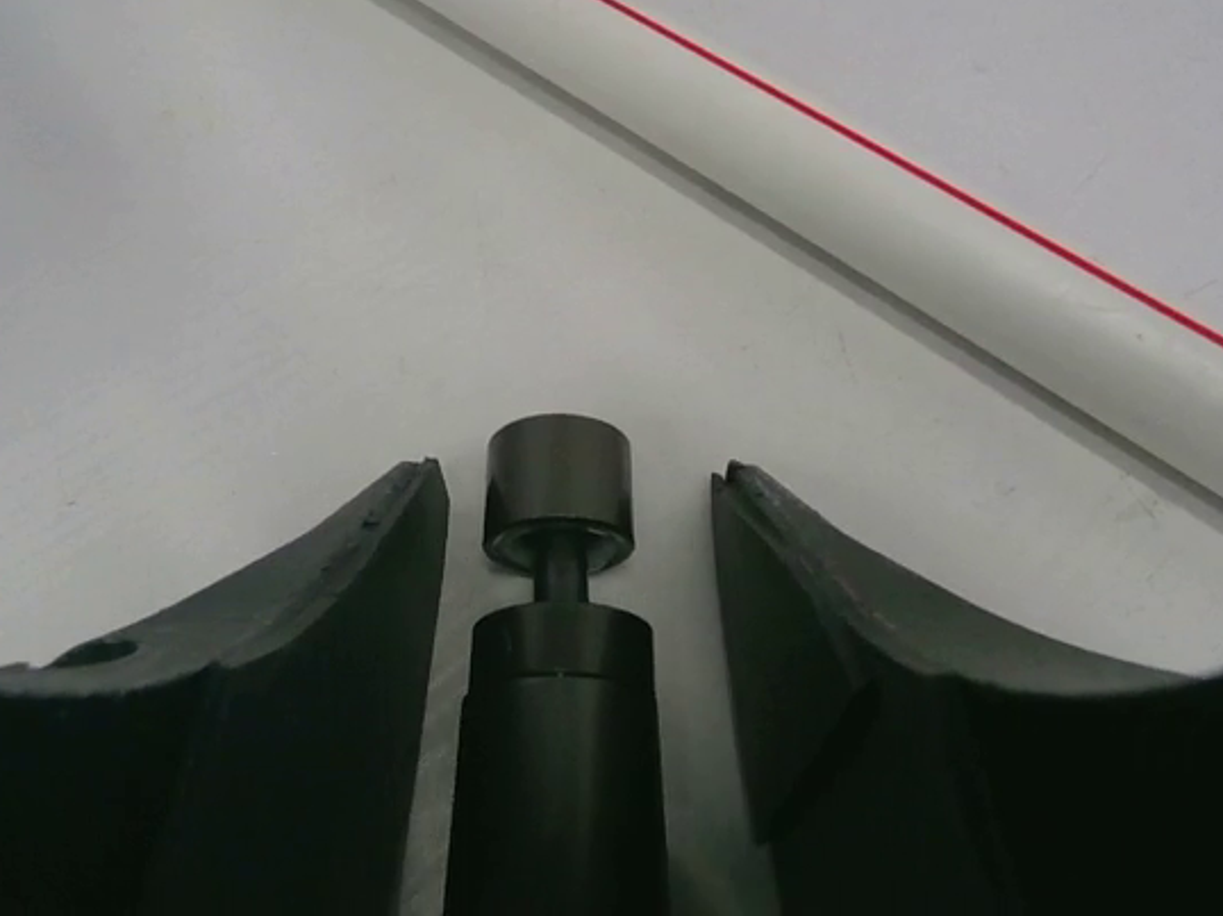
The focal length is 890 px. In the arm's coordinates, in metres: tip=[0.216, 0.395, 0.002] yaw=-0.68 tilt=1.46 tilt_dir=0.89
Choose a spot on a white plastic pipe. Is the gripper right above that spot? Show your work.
White plastic pipe: at (767, 101)
Going straight down, the gripper lands at: (578, 485)
Gap right in the image: about 0.038 m
Gap up in the image: about 0.078 m
Image right, in the arm's axes = (cos(yaw), sin(yaw)) = (cos(-0.68), sin(-0.68)) = (0.778, -0.629)
Image up, in the arm's axes = (-sin(yaw), cos(yaw)) = (0.629, 0.778)
Move = gap right * image right + gap up * image up = 0.038 * (0.778, -0.629) + 0.078 * (0.629, 0.778) = (0.079, 0.037) m
Target = tip + move = (0.216, 0.395) + (0.079, 0.037) = (0.295, 0.432) m
Length of the move = sqrt(0.079^2 + 0.037^2) = 0.087 m
Lined up (within 0.02 m)? 0.087 >= 0.02, so no
